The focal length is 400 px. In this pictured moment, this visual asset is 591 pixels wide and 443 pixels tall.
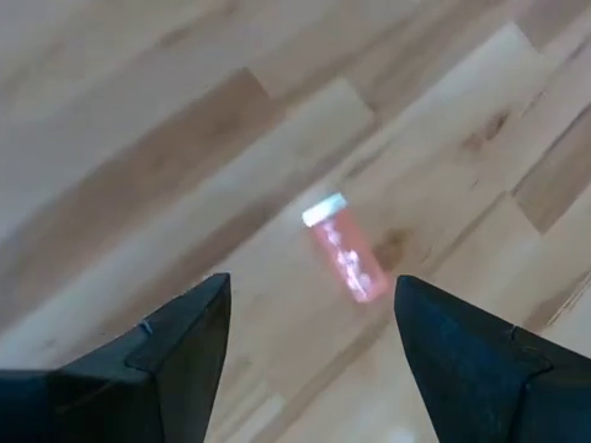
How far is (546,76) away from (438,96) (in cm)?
9.6

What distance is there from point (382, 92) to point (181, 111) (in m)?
0.13

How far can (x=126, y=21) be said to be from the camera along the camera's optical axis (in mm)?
242

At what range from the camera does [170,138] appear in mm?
238

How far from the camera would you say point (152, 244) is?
0.23 m

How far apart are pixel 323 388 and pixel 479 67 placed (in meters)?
0.25

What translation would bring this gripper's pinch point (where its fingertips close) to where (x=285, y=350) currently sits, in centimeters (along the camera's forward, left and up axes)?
(12.7, 1.3, -5.6)

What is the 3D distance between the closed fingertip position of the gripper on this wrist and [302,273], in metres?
0.14

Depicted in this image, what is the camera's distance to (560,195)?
0.970 ft

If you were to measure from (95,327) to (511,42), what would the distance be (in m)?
0.35

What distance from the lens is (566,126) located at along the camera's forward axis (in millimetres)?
306

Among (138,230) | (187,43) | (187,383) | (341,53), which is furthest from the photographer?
(341,53)

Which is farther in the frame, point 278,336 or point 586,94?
point 586,94

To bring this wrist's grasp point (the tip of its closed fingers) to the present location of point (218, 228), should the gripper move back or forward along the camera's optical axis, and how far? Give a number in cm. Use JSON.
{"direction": "forward", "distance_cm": 12.8}

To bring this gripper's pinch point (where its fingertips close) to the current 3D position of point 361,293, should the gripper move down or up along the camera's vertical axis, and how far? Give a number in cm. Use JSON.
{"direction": "down", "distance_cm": 2.5}

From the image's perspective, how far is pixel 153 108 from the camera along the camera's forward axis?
23.9 centimetres

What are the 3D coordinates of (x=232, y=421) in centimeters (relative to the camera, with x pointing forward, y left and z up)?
(22.4, 3.6, -11.4)

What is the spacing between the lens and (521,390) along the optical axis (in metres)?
0.06

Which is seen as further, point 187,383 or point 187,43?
point 187,43

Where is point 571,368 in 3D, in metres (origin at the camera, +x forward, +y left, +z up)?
(0.062, -0.042, -0.023)

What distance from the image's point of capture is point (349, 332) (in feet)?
0.81

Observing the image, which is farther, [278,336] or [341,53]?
[341,53]

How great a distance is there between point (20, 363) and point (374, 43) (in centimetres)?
29.3

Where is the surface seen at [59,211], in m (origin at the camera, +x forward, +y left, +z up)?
(0.219, 0.133, 0.006)

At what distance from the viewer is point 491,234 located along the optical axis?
0.28 metres

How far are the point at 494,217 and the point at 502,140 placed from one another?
57 mm

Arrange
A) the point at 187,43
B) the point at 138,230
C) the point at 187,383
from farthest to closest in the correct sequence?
the point at 187,43 → the point at 138,230 → the point at 187,383
